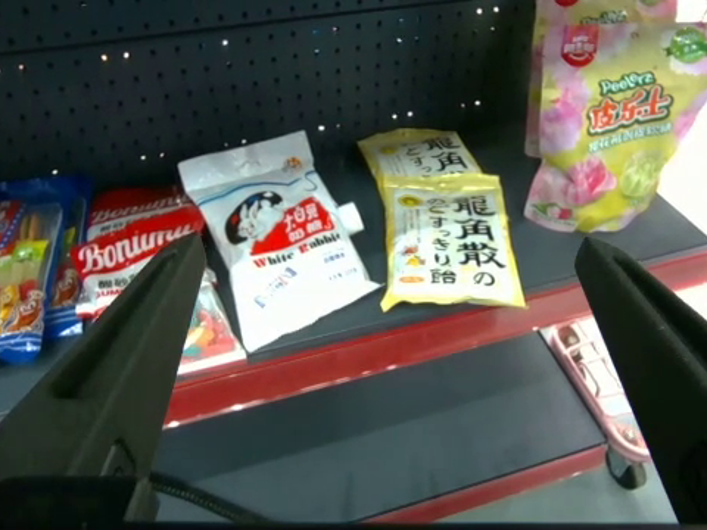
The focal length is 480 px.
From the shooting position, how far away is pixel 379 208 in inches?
21.44

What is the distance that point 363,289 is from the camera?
0.453m

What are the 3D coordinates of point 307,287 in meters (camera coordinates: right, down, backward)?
(-0.042, 0.022, -0.440)

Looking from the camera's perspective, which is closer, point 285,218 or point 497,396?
point 285,218

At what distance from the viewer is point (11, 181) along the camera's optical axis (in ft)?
1.727

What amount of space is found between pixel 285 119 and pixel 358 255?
0.217 meters

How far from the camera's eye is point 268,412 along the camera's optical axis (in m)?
0.785

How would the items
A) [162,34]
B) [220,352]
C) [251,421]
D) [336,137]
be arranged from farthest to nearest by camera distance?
[251,421]
[336,137]
[162,34]
[220,352]

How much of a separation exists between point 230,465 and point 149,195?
0.422m

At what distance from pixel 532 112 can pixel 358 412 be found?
514 mm

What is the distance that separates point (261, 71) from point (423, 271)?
28.9cm

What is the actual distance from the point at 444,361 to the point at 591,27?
1.863ft

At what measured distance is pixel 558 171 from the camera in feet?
1.603

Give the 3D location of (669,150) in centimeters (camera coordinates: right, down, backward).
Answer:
(31.5, -11.4, -48.1)

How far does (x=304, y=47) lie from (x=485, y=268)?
31.0cm

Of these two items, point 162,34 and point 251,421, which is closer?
point 162,34

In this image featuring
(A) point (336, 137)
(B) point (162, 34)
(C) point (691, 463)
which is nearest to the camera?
(C) point (691, 463)

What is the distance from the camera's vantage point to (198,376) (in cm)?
40.5

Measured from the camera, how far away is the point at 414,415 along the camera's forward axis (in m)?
0.783

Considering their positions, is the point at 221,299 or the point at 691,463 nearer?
the point at 691,463

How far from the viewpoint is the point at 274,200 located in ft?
1.595

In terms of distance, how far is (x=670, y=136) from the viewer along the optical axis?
471mm

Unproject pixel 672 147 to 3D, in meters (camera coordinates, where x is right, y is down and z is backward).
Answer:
(0.317, -0.116, -0.479)
